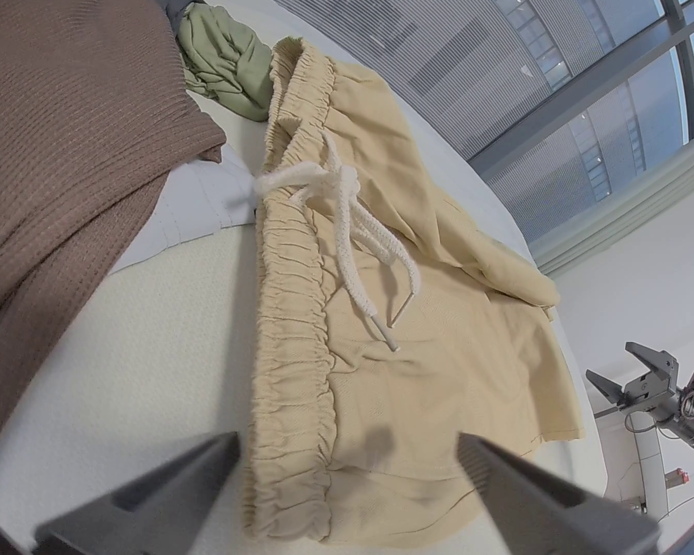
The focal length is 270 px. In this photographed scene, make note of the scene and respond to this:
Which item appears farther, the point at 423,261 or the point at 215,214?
the point at 423,261

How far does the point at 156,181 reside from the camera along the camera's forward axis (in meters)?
0.085

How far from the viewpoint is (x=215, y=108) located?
6.83 inches

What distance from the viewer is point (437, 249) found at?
20.2 centimetres

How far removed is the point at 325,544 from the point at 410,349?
102 millimetres

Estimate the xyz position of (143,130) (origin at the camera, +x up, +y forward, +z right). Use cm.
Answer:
(5.8, 8.1, -7.7)

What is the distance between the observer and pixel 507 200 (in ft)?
4.717

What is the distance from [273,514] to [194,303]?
7.8 cm

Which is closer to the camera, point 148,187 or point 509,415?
point 148,187

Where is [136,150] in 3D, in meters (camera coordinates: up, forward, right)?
(0.048, 0.077, -0.076)

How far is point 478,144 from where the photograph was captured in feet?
4.282

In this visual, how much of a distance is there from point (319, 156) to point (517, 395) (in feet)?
1.022

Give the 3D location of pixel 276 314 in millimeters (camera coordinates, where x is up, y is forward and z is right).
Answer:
(-14, 100, -27)

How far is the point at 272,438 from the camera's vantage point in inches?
2.95

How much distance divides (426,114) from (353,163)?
4.281 feet

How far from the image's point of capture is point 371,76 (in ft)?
0.637

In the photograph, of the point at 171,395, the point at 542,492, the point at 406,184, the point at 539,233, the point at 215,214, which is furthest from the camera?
the point at 539,233

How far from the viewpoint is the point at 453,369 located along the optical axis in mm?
181

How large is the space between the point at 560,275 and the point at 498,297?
1.968m

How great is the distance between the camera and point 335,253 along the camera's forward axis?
13.2 centimetres

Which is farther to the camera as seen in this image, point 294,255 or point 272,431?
point 294,255

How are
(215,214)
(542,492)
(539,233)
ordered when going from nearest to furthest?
(542,492), (215,214), (539,233)

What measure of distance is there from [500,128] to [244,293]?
1.617 meters
